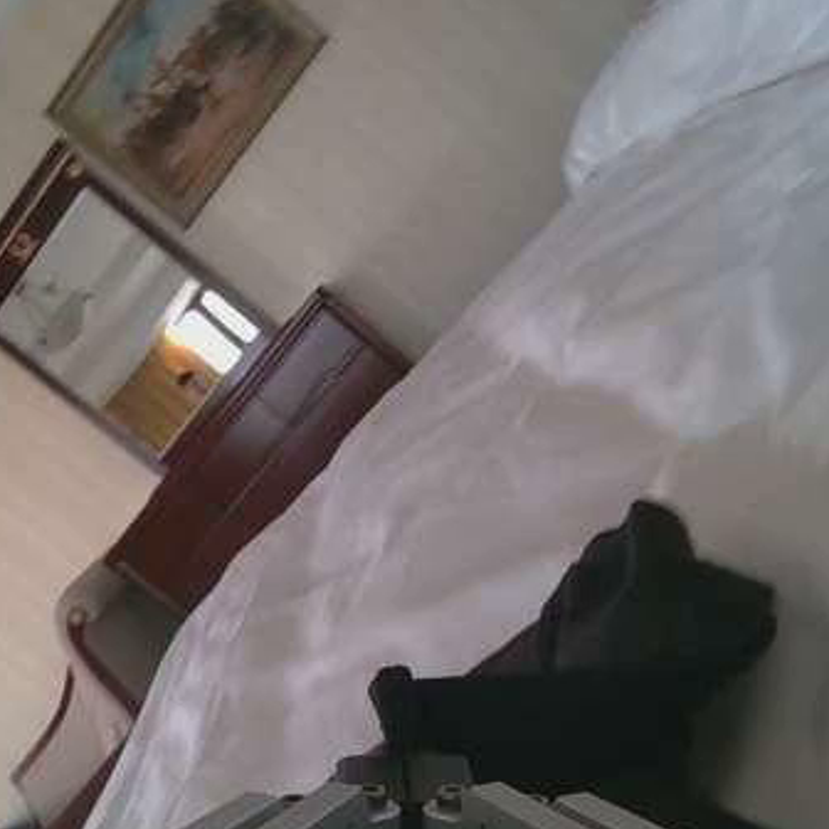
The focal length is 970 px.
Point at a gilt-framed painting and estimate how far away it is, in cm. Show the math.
Pixel: (201, 50)
Opposite edges: (106, 21), (257, 128)
Apparent span = √((257 - 106)² + (128 - 21)²) = 185 px
Physical span ≈ 61.1 cm
Depth = focal length × physical span / apparent span = 970 × 61.1 / 185 = 320.4 cm
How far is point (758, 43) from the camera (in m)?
0.77
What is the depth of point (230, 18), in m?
3.23
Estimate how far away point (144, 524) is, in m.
3.23
